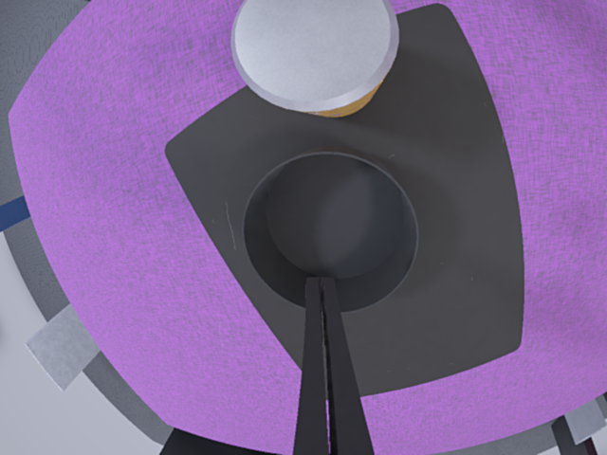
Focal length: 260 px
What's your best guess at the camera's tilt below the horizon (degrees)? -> 65
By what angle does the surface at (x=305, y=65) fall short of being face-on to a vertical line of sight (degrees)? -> 0
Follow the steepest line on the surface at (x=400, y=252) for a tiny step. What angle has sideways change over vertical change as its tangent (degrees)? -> 1
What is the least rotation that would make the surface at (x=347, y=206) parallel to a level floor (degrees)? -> 0
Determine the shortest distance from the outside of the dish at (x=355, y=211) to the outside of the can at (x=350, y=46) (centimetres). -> 2
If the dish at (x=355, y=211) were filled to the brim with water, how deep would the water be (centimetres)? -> 5
